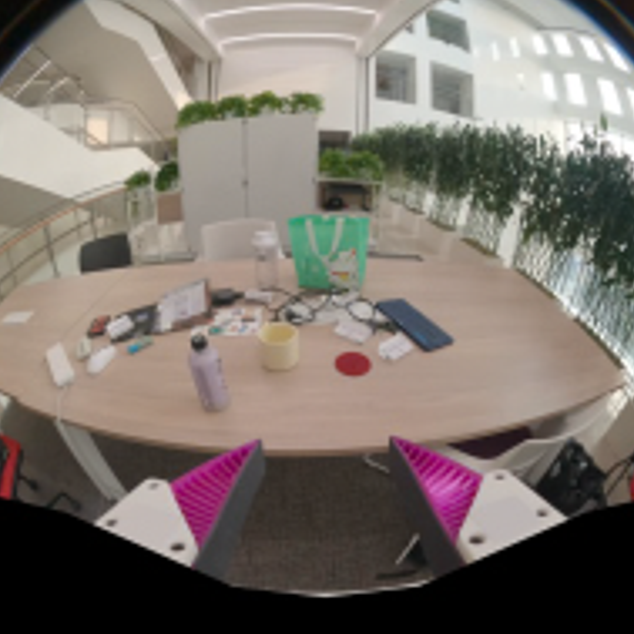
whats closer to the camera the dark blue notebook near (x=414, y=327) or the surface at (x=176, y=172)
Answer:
dark blue notebook near (x=414, y=327)
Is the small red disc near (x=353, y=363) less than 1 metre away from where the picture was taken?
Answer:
yes
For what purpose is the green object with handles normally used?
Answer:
Carrying items
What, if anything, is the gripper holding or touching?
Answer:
Nothing
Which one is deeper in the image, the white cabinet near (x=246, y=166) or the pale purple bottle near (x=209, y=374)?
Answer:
white cabinet
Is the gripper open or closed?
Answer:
The gripper is open.
